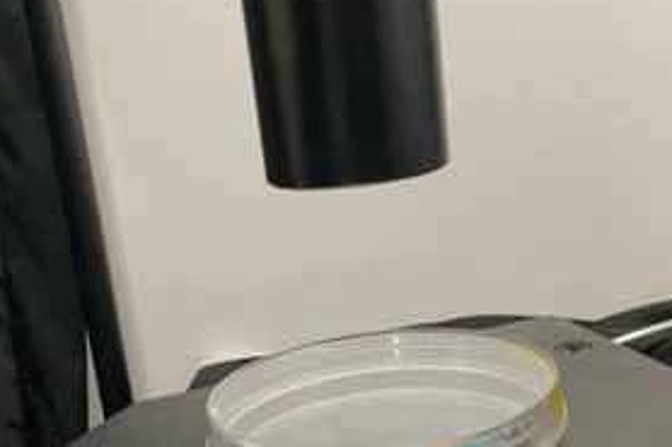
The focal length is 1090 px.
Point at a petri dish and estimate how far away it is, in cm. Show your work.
Position in the image: (317, 421)
Edges: (209, 434), (563, 404)
Span in pixels = √((563 - 209)² + (434 - 404)²) = 355 px
True span ≈ 8.5 cm
Depth = focal length · true span / span in pixels = 1090 · 8.5 / 355 = 26.1 cm
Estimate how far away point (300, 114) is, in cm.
23.5
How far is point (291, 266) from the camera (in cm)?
95.8
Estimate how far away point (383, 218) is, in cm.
94.9
